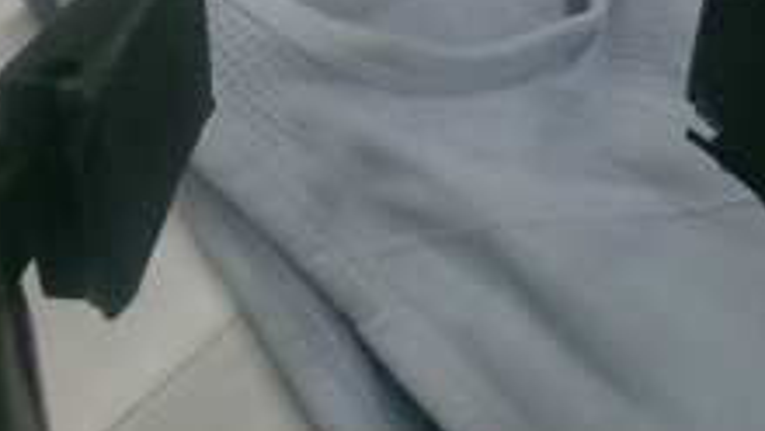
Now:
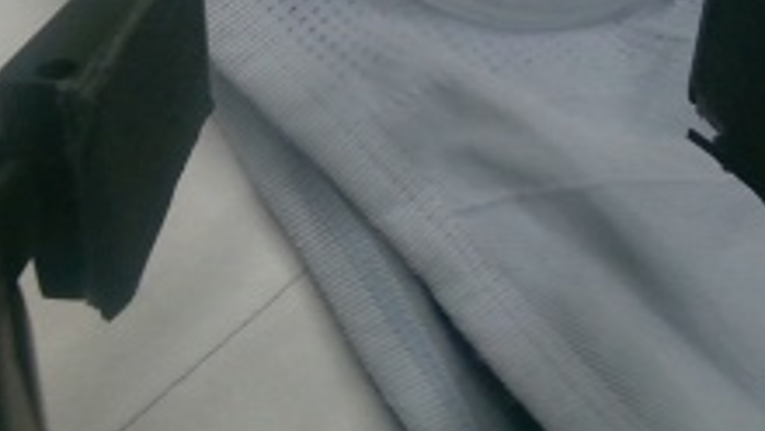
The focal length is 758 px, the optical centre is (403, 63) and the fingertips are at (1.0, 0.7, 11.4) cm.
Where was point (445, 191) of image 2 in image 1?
[365, 237]
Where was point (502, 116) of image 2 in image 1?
[414, 169]
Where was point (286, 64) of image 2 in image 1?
[224, 131]
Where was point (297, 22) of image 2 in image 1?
[233, 95]
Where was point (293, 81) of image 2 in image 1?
[230, 146]
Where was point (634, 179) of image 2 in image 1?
[532, 219]
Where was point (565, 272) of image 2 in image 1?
[470, 303]
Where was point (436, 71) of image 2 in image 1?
[355, 133]
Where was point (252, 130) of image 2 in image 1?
[194, 189]
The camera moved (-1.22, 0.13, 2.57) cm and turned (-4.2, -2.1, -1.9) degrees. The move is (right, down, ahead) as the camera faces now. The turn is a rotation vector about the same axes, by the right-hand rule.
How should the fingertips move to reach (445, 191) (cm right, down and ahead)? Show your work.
Match in image 1: (365, 237)
Lens distortion: small
Without the rotation = (365, 237) rotated by (4.2, 2.1, 1.9) degrees = (388, 178)
Shift in x = 388 − 445 = -57 px
Pixels from centre = 388 − 403 = -15 px
Depth = (focal length × move right − pixels from centre × move ahead) ÷ shift = (758 × (-1.22) − (-15) × 2.57) ÷ (-57) = (-924.76 − (-38.55)) ÷ (-57) = -886.21 ÷ (-57) = 15.5 cm
Right of the camera = (x − centre x) × depth ÷ focal length = (445 − 403) × 15.5 ÷ 758 = 0.9 cm
Down from the camera = (y − centre y) × depth ÷ focal length = (191 − 63) × 15.5 ÷ 758 = 2.6 cm
Offset = (right, down, depth) − fingertips = (0.9, 2.6, 15.5) − (1.0, 0.7, 11.4) = (-0.1, 1.9, 4.1) cm
If I closed now, would that point be between the fingertips? no
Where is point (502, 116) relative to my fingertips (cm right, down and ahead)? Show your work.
Match in image 1: (414, 169)
Lens distortion: small
Without the rotation = (414, 169) rotated by (4.2, 2.1, 1.9) degrees = (439, 114)
Shift in x = 439 − 502 = -63 px
Pixels from centre = 439 − 403 = 36 px
Depth = (focal length × move right − pixels from centre × move ahead) ÷ shift = (758 × (-1.22) − 36 × 2.57) ÷ (-63) = (-924.76 − 92.52) ÷ (-63) = -1017.28 ÷ (-63) = 16.1 cm
Right of the camera = (x − centre x) × depth ÷ focal length = (502 − 403) × 16.1 ÷ 758 = 2.1 cm
Down from the camera = (y − centre y) × depth ÷ focal length = (116 − 63) × 16.1 ÷ 758 = 1.1 cm
Offset = (right, down, depth) − fingertips = (2.1, 1.1, 16.1) − (1.0, 0.7, 11.4) = (1.1, 0.4, 4.7) cm
If I closed now, would that point be between the fingertips? no
